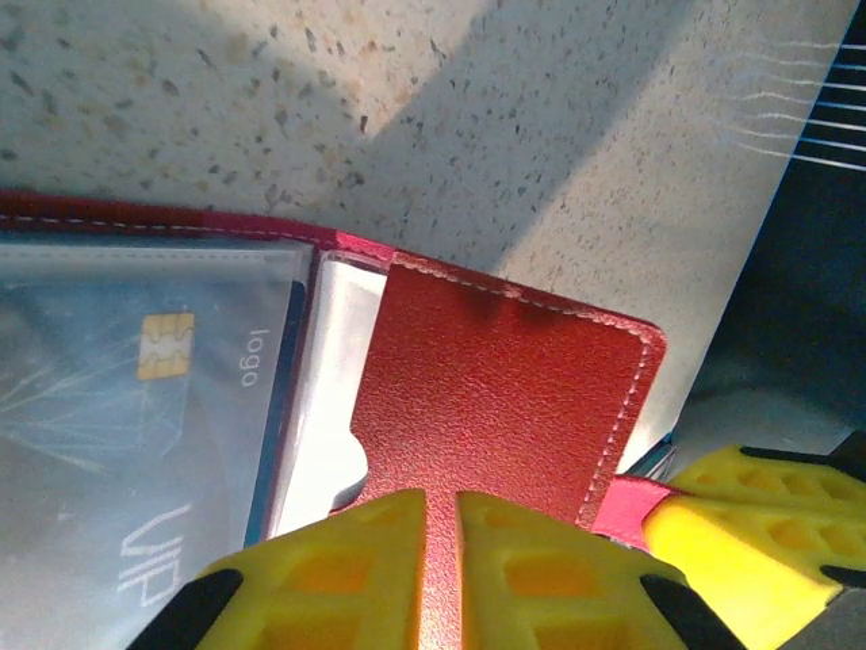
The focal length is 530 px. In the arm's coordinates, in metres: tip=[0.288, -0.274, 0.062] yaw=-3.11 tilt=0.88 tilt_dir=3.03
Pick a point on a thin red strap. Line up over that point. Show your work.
Thin red strap: at (625, 508)
Where the gripper would land: (305, 420)
Offset right in the image: about 0.055 m
Offset up in the image: about -0.038 m
Image right, in the arm's axes = (cos(yaw), sin(yaw)) = (cos(-3.11), sin(-3.11)) = (-1.000, -0.032)
Image up, in the arm's axes = (-sin(yaw), cos(yaw)) = (0.032, -1.000)
Move = offset right * image right + offset up * image up = 0.055 * (-1.000, -0.032) + (-0.038) * (0.032, -1.000) = (-0.056, 0.036) m
Target = tip + move = (0.288, -0.274) + (-0.056, 0.036) = (0.232, -0.238) m
Length of the move = sqrt((-0.056)^2 + 0.036^2) = 0.067 m
Lined up to begin with (within 0.02 m)? 0.067 >= 0.02, so no
